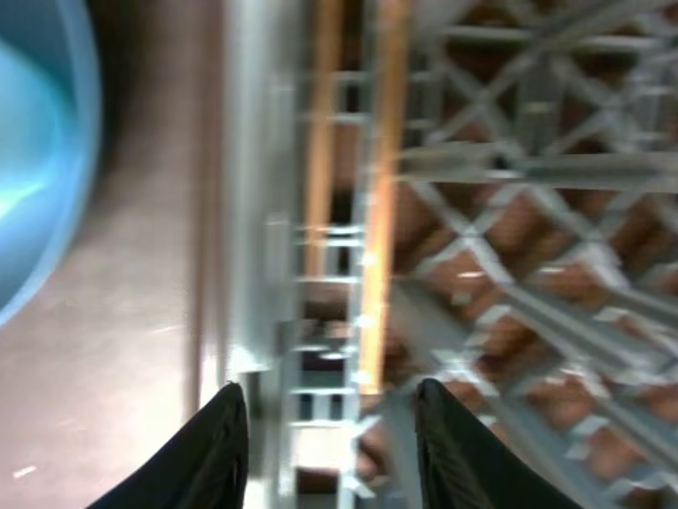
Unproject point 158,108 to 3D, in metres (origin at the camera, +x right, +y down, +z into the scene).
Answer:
(-0.077, -0.063, 0.192)

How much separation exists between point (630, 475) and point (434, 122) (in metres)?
0.195

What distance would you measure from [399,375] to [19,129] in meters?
0.182

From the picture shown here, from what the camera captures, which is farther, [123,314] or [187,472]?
[123,314]

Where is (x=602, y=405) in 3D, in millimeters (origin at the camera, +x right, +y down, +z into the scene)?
(123, 71, 219)

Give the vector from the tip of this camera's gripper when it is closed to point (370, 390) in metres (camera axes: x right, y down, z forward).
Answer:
(0.018, 0.027, 0.111)

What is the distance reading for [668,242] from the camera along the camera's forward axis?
21.4 cm

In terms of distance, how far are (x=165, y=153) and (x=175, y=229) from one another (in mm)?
33

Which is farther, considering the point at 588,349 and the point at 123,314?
the point at 123,314

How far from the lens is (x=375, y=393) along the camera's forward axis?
20.9 centimetres

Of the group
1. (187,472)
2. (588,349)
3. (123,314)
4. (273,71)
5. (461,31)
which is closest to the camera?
(187,472)

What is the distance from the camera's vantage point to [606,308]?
21.3cm

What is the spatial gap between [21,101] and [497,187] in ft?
0.597

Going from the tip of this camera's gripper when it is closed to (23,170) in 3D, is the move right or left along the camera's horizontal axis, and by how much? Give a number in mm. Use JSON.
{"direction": "left", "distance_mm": 105}

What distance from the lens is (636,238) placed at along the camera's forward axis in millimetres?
221

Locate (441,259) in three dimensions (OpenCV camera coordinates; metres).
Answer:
(0.046, 0.002, 0.209)

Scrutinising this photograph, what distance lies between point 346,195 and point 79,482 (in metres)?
0.190

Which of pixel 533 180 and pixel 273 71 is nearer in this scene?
pixel 273 71

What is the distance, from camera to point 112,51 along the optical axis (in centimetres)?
18.7

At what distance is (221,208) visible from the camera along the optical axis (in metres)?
0.202

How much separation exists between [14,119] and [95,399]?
0.438ft

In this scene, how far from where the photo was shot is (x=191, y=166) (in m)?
0.197

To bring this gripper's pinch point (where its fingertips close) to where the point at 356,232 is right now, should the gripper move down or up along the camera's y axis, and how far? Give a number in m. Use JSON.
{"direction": "up", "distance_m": 0.044}

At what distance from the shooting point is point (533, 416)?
0.196 metres

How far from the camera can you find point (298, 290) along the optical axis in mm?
201

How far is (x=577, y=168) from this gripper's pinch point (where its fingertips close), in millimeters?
122

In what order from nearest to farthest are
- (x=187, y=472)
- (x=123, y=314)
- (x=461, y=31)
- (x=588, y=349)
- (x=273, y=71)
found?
(x=187, y=472), (x=273, y=71), (x=588, y=349), (x=461, y=31), (x=123, y=314)
